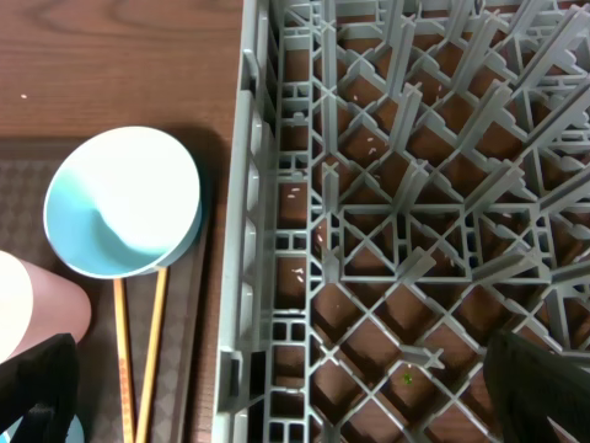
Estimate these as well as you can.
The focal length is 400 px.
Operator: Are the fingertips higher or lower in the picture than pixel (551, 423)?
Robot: Higher.
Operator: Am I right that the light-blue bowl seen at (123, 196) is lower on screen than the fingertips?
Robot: No.
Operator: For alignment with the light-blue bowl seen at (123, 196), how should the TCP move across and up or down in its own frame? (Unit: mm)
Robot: Left: 137 mm, then down: 51 mm.
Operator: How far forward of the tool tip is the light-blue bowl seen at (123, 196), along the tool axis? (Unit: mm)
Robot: 243 mm.
